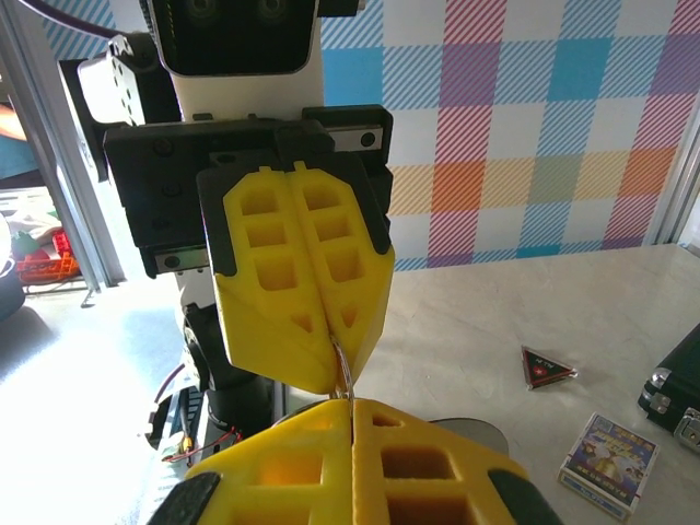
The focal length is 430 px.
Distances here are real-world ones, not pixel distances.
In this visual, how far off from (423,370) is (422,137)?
0.358 metres

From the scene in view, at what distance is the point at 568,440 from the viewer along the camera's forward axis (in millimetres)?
434

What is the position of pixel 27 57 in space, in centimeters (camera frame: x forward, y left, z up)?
(54.0, 40.1, 26.2)

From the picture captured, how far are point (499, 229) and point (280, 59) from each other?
71.0 cm

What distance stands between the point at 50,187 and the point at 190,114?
588mm

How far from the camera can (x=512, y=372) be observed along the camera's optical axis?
1.691ft

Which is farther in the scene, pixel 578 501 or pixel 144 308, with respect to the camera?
pixel 144 308

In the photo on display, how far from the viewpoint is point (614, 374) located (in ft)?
1.661

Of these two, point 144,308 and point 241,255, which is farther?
point 144,308

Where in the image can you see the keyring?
(343, 371)

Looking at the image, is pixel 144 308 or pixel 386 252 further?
pixel 144 308

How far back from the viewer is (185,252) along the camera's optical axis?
6.45 inches

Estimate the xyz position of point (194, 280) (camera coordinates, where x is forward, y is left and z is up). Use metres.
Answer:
(0.395, 0.139, -0.015)

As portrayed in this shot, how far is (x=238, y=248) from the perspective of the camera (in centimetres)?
11.4

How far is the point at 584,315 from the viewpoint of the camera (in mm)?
604

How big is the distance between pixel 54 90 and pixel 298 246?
62.6 centimetres

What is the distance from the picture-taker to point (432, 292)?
2.182 feet

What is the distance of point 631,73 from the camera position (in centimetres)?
66.4
